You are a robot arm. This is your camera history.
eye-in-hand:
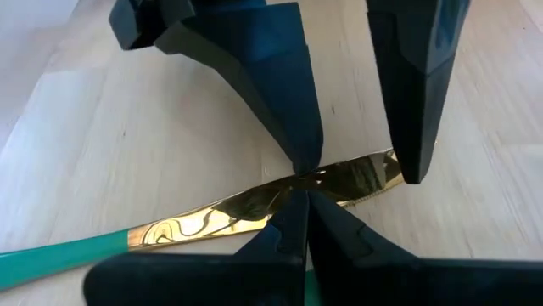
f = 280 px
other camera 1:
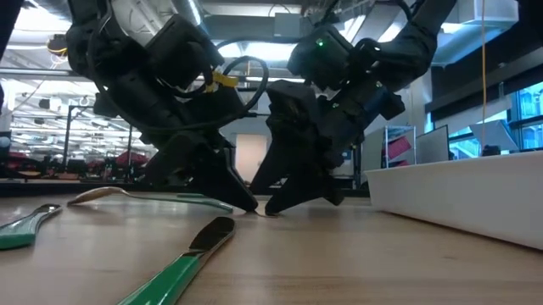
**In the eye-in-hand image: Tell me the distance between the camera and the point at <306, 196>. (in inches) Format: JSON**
{"result_in": 4}

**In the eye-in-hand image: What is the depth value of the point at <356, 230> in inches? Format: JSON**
{"result_in": 3}

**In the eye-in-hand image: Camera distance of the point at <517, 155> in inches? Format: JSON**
{"result_in": 5}

